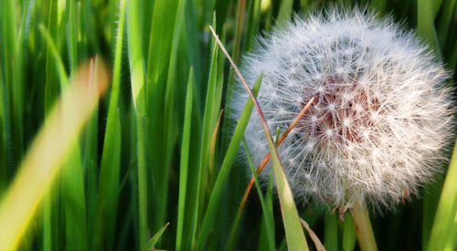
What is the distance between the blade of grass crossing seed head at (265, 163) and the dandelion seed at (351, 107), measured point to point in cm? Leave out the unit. 2.0
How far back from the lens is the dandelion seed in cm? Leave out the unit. 14.1
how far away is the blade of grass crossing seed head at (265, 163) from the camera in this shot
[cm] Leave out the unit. 14.3
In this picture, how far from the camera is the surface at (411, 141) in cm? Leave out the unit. 14.1
